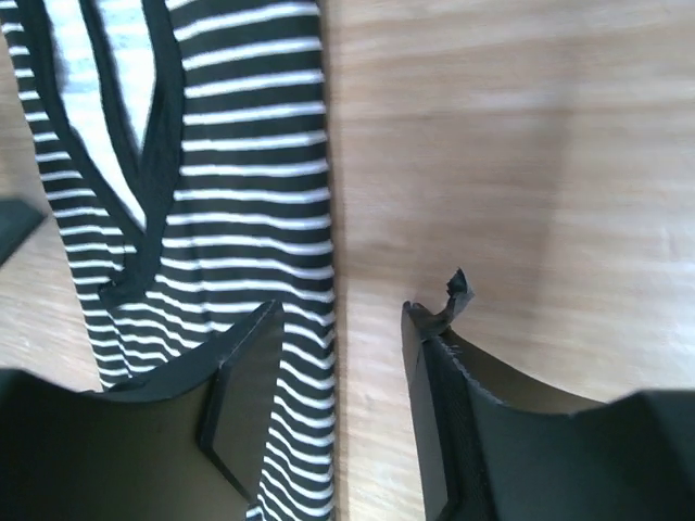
Find the real distance, not the image one, between pixel [224, 99] and pixel [483, 375]. Use centimetres. Answer in JSON.
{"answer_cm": 12.4}
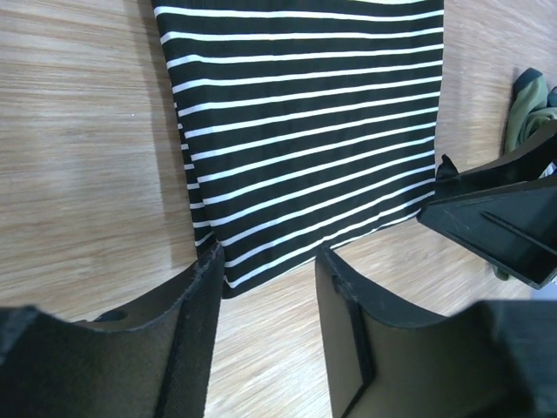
Find the real distance, not the image one, between pixel [317, 367] and pixel [277, 97]. Use centimetres. Answer in JSON.
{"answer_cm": 18.9}
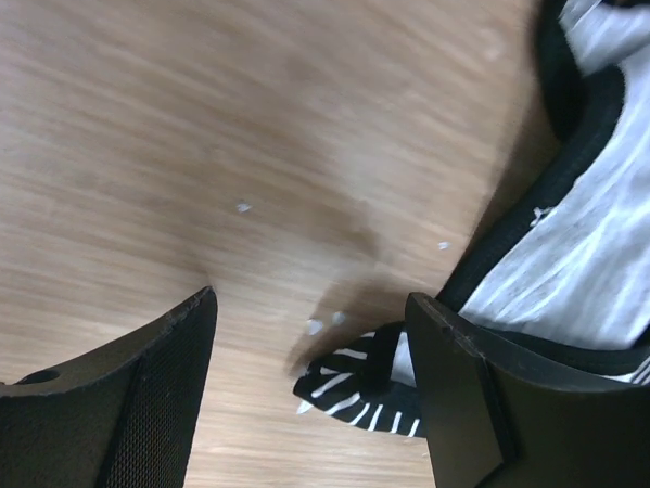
Find the real distance, not the image one, between pixel [66, 208] and pixel [5, 125]. Use centimetres. Answer in JSON.
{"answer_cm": 2.6}
